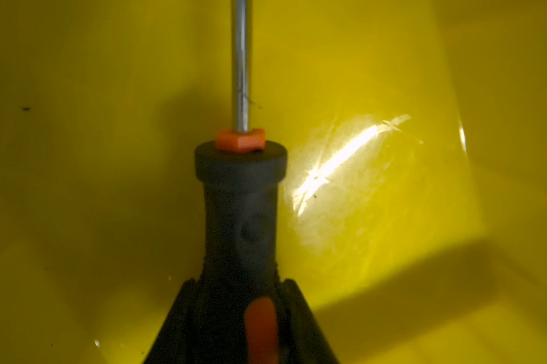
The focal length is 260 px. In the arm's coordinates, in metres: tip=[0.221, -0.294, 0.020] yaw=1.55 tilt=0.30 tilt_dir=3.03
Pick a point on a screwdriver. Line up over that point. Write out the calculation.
Screwdriver: at (240, 340)
Going straight down, the gripper lands at: (244, 304)
Gap right in the image ≈ -0.001 m
Gap up in the image ≈ 0.009 m, ignoring height (the point only appears below the landing spot because of the viewpoint)
Image right, in the arm's axes = (cos(yaw), sin(yaw)) = (cos(1.55), sin(1.55)) = (0.021, 1.000)
Image up, in the arm's axes = (-sin(yaw), cos(yaw)) = (-1.000, 0.021)
Move = gap right * image right + gap up * image up = -0.001 * (0.021, 1.000) + 0.009 * (-1.000, 0.021) = (-0.009, -0.001) m
New position = tip + move = (0.221, -0.294) + (-0.009, -0.001) = (0.212, -0.295) m
Length of the move = sqrt((-0.009)^2 + (-0.001)^2) = 0.009 m
Already lined up (within 0.02 m)? 0.009 < 0.02, so yes
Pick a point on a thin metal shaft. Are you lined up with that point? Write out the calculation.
Thin metal shaft: at (240, 86)
Going straight down, the gripper lands at: (244, 304)
Gap right in the image ≈ -0.001 m
Gap up in the image ≈ 0.071 m
Image right, in the arm's axes = (cos(yaw), sin(yaw)) = (cos(1.55), sin(1.55)) = (0.021, 1.000)
Image up, in the arm's axes = (-sin(yaw), cos(yaw)) = (-1.000, 0.021)
Move = gap right * image right + gap up * image up = -0.001 * (0.021, 1.000) + 0.071 * (-1.000, 0.021) = (-0.071, 0.000) m
New position = tip + move = (0.221, -0.294) + (-0.071, 0.000) = (0.150, -0.294) m
Length of the move = sqrt((-0.071)^2 + 0.000^2) = 0.071 m
Lined up (within 0.02 m)? 0.071 >= 0.02, so no
